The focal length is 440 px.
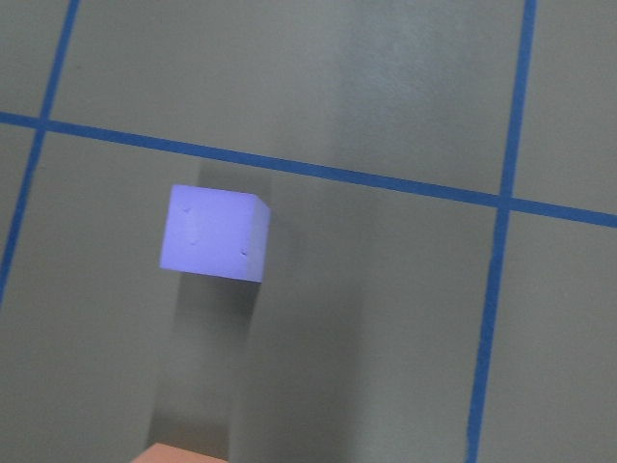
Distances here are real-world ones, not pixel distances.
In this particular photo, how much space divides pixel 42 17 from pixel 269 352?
0.371 meters

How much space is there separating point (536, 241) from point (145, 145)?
1.097ft

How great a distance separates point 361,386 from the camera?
0.346 metres

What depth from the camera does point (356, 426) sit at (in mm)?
342

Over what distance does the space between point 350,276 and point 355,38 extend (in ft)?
0.672

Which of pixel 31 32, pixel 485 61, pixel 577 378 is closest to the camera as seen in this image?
pixel 577 378

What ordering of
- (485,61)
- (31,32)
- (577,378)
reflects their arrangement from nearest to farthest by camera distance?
(577,378)
(485,61)
(31,32)

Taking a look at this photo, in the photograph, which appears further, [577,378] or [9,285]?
[9,285]

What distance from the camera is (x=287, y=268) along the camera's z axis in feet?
1.191

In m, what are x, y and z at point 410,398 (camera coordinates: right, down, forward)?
(0.078, 0.130, 0.342)

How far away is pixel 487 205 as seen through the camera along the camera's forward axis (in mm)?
356

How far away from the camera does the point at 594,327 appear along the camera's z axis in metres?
0.337

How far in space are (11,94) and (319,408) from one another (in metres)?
0.390

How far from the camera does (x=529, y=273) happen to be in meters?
0.346

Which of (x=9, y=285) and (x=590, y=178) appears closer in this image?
(x=590, y=178)

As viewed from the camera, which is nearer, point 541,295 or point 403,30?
point 541,295

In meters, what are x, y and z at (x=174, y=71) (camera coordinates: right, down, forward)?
(-0.120, -0.140, 0.395)

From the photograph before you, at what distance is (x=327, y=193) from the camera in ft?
1.209

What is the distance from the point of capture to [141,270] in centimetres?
37.3

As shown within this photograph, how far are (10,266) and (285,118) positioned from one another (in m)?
0.271

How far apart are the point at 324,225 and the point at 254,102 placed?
0.123 metres

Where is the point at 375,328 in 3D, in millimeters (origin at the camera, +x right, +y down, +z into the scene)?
(53, 78, 351)

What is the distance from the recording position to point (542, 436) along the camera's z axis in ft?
1.083
